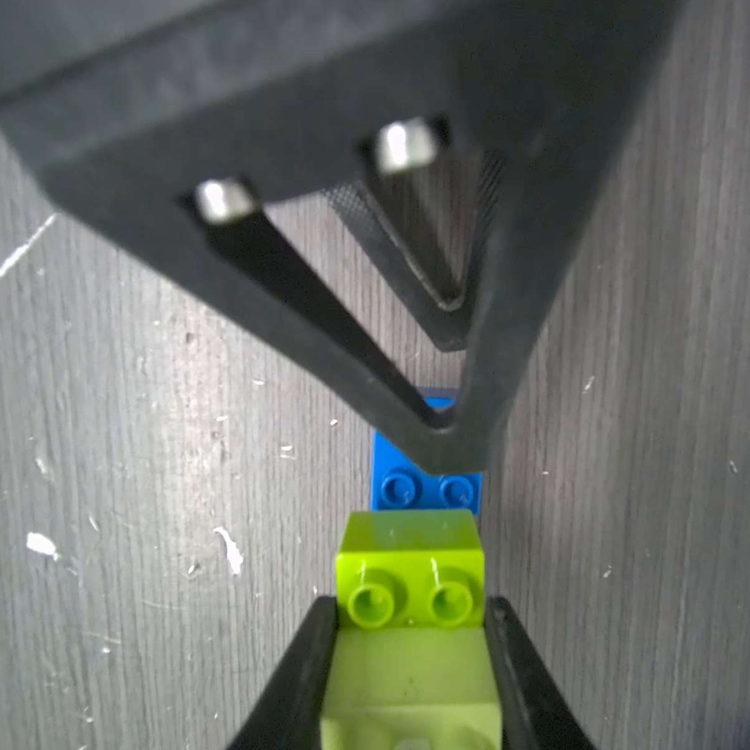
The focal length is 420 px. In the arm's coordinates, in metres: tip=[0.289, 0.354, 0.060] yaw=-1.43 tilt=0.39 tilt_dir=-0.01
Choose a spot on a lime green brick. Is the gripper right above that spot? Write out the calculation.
Lime green brick: at (412, 558)
Going straight down, the gripper lands at: (427, 617)
Offset right in the image: about -0.004 m
Offset up in the image: about 0.016 m
Image right, in the arm's axes = (cos(yaw), sin(yaw)) = (cos(-1.43), sin(-1.43)) = (0.140, -0.990)
Image up, in the arm's axes = (-sin(yaw), cos(yaw)) = (0.990, 0.140)
Move = offset right * image right + offset up * image up = -0.004 * (0.140, -0.990) + 0.016 * (0.990, 0.140) = (0.015, 0.006) m
Goal = tip + move = (0.289, 0.354) + (0.015, 0.006) = (0.304, 0.360) m
Distance to move = sqrt(0.015^2 + 0.006^2) = 0.016 m
Lined up (within 0.02 m)? 0.016 < 0.02, so yes
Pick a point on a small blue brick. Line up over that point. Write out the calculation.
Small blue brick: at (404, 488)
Going straight down, the gripper lands at: (427, 617)
Offset right in the image: about -0.005 m
Offset up in the image: about 0.020 m
Image right, in the arm's axes = (cos(yaw), sin(yaw)) = (cos(-1.43), sin(-1.43)) = (0.140, -0.990)
Image up, in the arm's axes = (-sin(yaw), cos(yaw)) = (0.990, 0.140)
Move = offset right * image right + offset up * image up = -0.005 * (0.140, -0.990) + 0.020 * (0.990, 0.140) = (0.019, 0.008) m
Goal = tip + move = (0.289, 0.354) + (0.019, 0.008) = (0.308, 0.362) m
Distance to move = sqrt(0.019^2 + 0.008^2) = 0.021 m
Lined up already (within 0.02 m)? 0.021 >= 0.02, so no
